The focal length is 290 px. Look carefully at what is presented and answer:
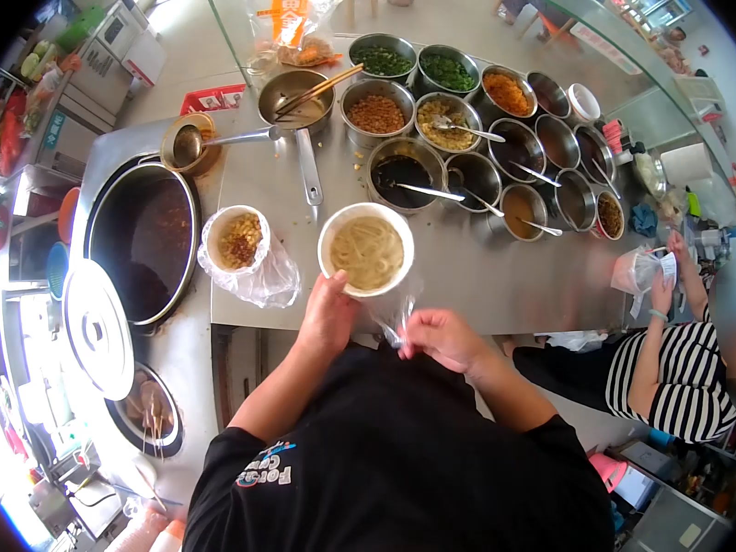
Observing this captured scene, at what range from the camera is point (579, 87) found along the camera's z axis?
0.502 m

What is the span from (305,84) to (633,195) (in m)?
1.141

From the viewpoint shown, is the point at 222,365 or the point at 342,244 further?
the point at 222,365

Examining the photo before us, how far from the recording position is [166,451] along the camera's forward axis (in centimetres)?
55.7

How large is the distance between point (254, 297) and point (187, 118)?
47.8 centimetres

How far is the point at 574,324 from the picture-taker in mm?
824

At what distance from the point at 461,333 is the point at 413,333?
6.2 centimetres

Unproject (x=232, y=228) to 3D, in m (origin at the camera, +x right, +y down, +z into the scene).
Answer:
(-0.255, -0.090, 0.489)

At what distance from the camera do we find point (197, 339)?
22.40 inches

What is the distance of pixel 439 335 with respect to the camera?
350 mm

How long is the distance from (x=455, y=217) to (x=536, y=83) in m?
0.470

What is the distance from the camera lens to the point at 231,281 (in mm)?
453

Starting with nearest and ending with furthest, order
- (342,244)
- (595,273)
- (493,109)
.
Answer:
(342,244) → (493,109) → (595,273)

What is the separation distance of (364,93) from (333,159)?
18.6 centimetres

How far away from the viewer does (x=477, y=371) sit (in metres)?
0.355

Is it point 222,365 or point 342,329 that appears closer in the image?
point 342,329

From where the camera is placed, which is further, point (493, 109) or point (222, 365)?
point (222, 365)

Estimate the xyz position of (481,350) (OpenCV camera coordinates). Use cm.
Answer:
(15.1, 9.9, 35.0)

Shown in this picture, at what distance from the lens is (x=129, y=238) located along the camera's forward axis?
62.5cm

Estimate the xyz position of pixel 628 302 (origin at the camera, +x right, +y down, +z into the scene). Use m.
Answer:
(0.871, 0.079, 0.646)

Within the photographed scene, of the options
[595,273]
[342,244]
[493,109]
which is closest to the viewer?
[342,244]

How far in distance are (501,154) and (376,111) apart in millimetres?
329

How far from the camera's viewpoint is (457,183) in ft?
1.944
